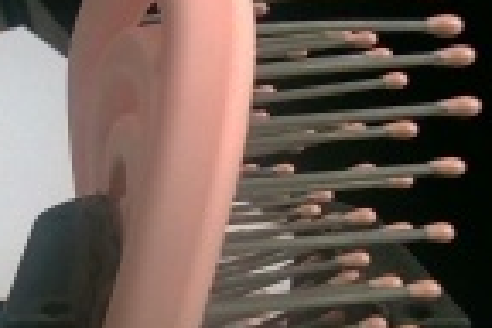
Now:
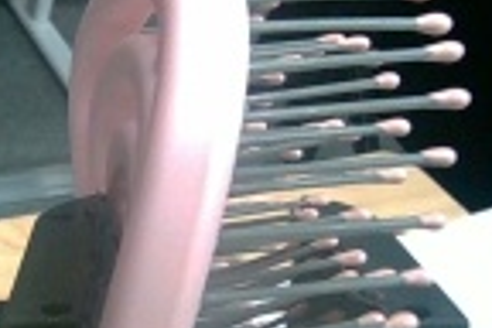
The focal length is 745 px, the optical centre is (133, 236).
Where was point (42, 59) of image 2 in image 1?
out of view
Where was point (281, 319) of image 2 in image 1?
moved
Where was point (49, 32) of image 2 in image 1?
out of view
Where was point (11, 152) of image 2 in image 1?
out of view
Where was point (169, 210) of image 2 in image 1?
moved
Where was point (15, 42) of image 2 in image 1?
out of view
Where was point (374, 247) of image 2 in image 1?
on the gripper
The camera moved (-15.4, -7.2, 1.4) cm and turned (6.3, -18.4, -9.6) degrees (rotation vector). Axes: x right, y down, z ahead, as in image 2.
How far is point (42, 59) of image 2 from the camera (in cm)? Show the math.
In image 1: out of view, so can't triangulate
Depth by eye ~ 169.9 cm
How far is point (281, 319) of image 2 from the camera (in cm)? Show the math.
In image 1: it moved, so can't triangulate
Depth by eye ~ 8.4 cm
